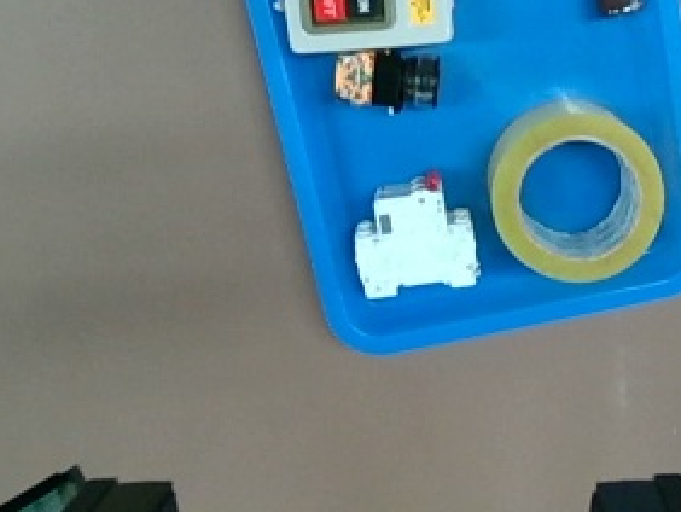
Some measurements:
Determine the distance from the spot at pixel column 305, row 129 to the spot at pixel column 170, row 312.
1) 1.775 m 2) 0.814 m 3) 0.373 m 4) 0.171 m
4) 0.171 m

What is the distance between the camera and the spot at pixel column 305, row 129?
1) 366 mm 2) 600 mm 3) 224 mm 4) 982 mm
2) 600 mm

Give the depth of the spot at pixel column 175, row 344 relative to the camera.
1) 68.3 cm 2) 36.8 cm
1) 68.3 cm

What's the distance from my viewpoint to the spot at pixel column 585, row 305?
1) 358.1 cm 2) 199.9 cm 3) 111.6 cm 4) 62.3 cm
4) 62.3 cm

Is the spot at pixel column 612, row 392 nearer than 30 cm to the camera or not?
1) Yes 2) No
2) No

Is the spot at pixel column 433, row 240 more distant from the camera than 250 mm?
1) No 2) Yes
2) Yes

